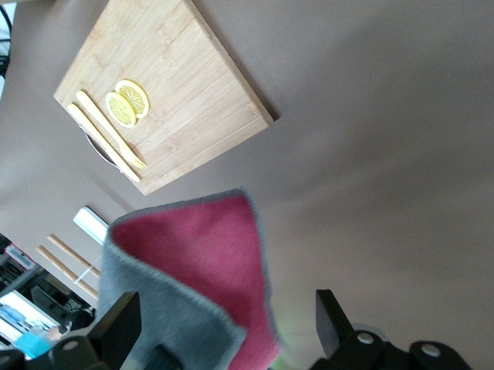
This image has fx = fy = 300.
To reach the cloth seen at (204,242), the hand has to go left.
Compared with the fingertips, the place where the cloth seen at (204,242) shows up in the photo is higher.
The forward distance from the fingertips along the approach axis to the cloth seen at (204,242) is 10.4 cm.
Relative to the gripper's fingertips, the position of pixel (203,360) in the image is lower.
